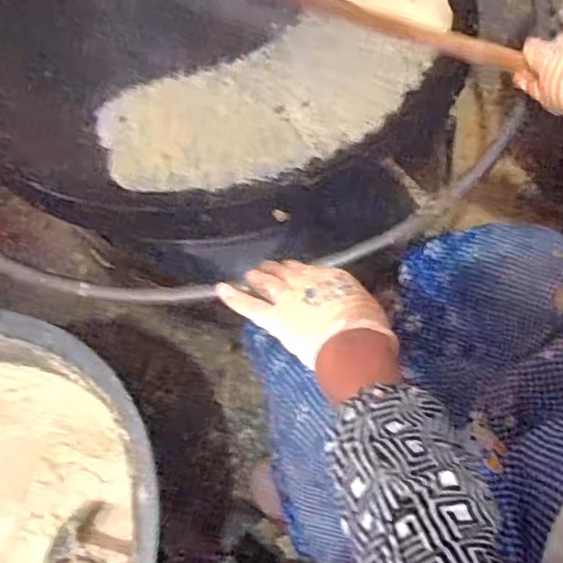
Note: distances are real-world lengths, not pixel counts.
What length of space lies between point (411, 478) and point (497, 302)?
35.4 cm

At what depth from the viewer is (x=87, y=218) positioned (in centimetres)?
64.5

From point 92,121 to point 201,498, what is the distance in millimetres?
624

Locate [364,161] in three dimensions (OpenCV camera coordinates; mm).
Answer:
(90, -125, 599)

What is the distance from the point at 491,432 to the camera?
483mm

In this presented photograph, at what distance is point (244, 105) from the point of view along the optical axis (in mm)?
637

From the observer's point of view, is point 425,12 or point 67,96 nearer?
point 425,12

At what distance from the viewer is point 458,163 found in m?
1.19

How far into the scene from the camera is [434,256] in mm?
720

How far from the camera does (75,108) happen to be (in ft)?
2.25

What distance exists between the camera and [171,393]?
1.08 meters

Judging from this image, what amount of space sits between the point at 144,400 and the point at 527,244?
730mm

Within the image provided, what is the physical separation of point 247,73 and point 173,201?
0.574ft

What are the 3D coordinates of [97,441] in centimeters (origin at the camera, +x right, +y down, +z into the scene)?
(-22.0, 19.9, 77.4)

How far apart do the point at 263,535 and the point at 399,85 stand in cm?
72.4

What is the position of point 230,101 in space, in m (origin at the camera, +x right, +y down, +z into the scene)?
(-0.048, -0.193, 0.642)

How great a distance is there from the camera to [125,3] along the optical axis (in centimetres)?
70.3

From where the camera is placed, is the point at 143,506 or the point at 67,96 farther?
the point at 67,96

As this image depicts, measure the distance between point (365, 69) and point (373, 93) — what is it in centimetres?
3.5

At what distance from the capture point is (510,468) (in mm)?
450
